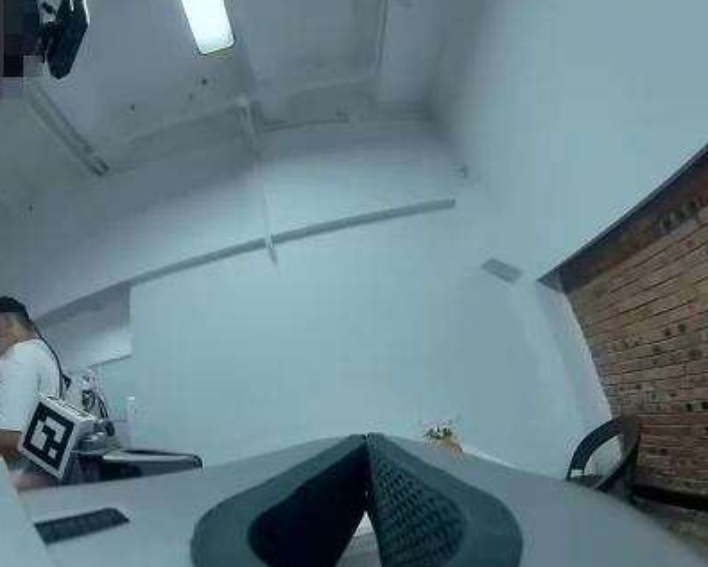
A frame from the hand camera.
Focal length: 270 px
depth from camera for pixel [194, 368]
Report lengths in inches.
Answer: 54.8 in.
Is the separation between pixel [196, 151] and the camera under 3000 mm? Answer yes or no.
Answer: Yes.
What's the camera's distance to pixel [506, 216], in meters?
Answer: 1.546 m.
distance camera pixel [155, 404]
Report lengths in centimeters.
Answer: 130.5 cm.
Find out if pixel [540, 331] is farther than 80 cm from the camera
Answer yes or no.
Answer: Yes.
